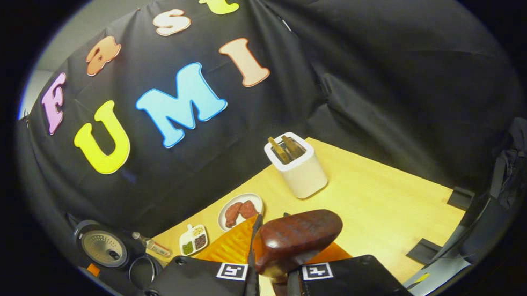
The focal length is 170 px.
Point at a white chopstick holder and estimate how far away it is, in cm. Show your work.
Location: (298, 168)
Edge pixels: (280, 174), (314, 150)
Span in pixels = sqrt((314 - 280)^2 + (174 - 150)^2) = 42 px
Real span ≈ 12.1 cm
Distance from the camera = focal length * real span / span in pixels = 170 * 12.1 / 42 = 49.0 cm
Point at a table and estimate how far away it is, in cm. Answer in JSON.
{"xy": [385, 200], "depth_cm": 36.7}
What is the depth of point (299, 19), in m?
0.652
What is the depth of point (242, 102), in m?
0.790
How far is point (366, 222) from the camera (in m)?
0.345
